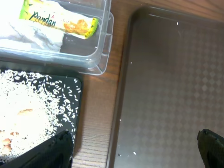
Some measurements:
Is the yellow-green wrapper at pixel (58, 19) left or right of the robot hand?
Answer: Left
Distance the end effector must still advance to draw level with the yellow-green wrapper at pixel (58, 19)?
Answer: 24.7 centimeters
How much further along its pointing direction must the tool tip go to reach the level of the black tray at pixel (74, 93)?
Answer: 18.9 centimeters
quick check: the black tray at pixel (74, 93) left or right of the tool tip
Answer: Left
